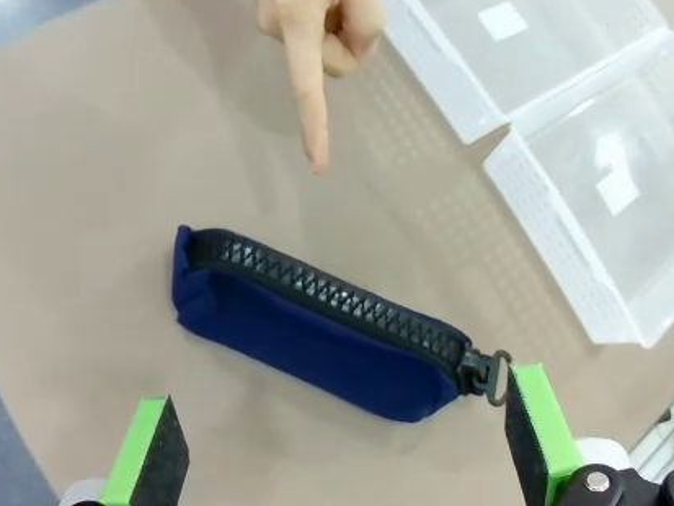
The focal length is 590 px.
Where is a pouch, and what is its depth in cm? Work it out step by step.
Location: (322, 345)
Opposite edges: (173, 266), (469, 394)
Size in pixels = sqrt((469 - 173)^2 + (394 - 266)^2) = 322 px
True size: about 21.3 cm
Distance = focal length * true size / size in pixels = 590 * 21.3 / 322 = 39.0 cm
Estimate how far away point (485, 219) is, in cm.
49.2
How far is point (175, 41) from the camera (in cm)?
48.2
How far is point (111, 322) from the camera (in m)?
0.409
